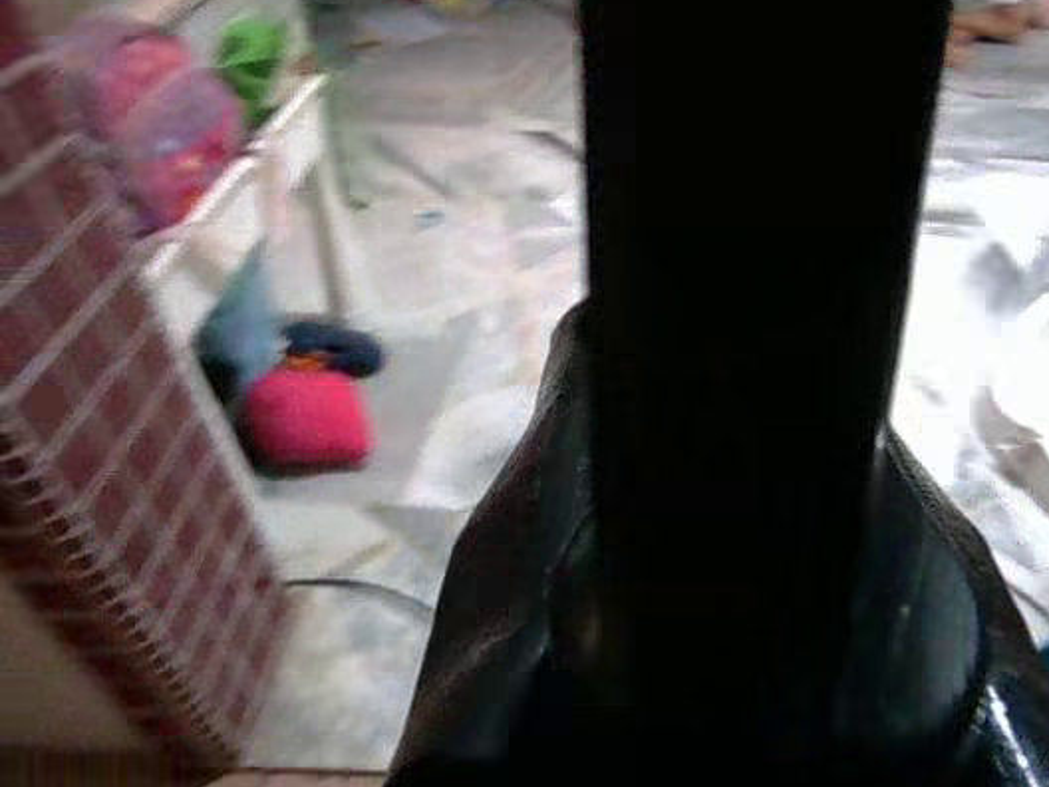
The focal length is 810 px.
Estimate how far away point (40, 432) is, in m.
0.508
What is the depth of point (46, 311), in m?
0.510
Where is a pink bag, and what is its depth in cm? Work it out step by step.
Location: (169, 122)
Edge pixels: (110, 18), (204, 189)
Span in pixels = √((204 − 110)² + (189 − 18)²) = 195 px
Physical span ≈ 18.1 cm
Distance from the camera = focal length × physical span / span in pixels = 810 × 18.1 / 195 = 75.2 cm
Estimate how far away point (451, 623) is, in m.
0.067
